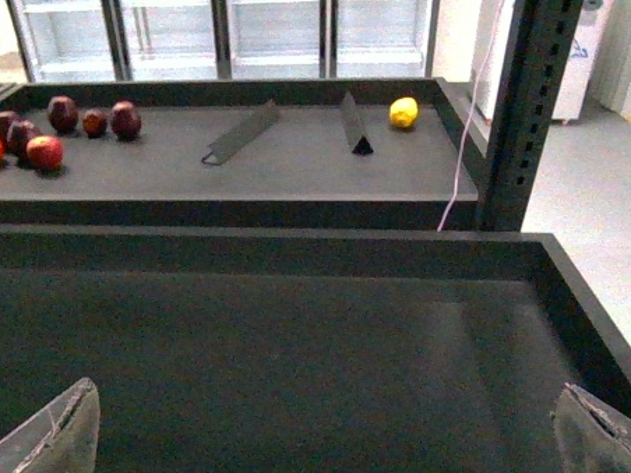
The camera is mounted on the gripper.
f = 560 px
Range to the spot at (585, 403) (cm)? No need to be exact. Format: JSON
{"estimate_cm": 9}
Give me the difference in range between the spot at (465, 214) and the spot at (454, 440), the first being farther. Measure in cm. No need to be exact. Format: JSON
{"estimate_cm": 33}
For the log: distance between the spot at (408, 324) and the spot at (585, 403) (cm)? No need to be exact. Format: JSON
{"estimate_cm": 67}
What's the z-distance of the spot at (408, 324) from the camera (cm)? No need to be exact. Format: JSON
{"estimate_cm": 75}
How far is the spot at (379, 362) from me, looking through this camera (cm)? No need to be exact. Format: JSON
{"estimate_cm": 69}
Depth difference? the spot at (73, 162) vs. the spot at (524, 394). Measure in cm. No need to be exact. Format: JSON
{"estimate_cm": 57}
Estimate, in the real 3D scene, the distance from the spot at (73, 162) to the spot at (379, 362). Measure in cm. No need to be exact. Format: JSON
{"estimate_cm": 88}
